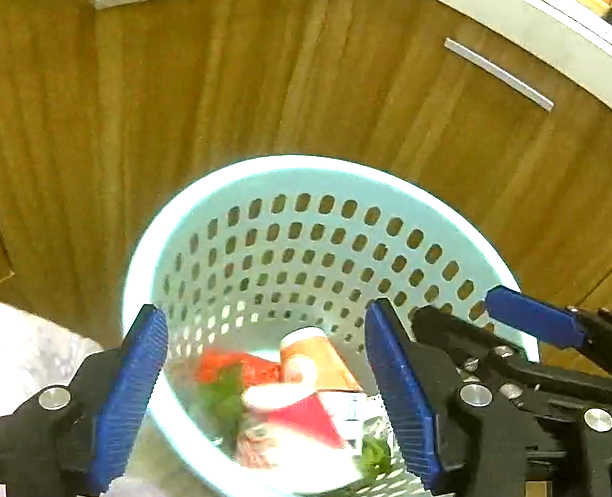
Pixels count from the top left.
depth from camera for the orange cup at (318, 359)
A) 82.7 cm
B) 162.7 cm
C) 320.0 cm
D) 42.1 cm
D
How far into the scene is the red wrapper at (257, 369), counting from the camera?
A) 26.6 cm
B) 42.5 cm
B
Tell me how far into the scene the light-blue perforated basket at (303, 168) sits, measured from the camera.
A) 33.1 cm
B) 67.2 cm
A
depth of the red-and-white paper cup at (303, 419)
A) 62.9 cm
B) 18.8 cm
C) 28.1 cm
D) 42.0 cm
C
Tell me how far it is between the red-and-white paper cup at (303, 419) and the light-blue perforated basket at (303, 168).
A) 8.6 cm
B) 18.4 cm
B
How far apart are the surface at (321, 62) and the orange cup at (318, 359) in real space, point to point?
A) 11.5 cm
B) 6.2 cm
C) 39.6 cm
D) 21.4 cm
C
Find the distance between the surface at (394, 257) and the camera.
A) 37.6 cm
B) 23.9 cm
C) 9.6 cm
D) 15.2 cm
A
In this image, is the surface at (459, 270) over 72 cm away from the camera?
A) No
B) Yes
A
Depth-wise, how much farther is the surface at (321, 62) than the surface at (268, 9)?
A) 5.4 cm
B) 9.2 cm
B
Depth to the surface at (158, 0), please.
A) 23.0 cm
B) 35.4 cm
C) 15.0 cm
B
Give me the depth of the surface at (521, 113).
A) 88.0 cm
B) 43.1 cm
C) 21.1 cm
B
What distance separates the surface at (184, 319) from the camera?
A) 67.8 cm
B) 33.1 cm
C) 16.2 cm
B
